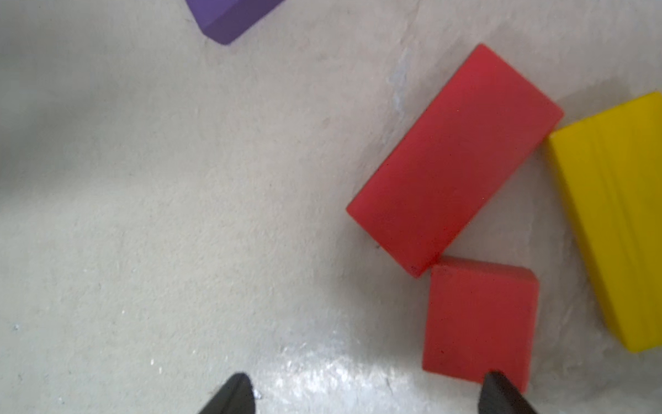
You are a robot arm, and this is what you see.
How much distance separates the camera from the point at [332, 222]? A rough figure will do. Approx. 0.13 metres
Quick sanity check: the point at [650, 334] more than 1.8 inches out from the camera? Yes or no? Yes
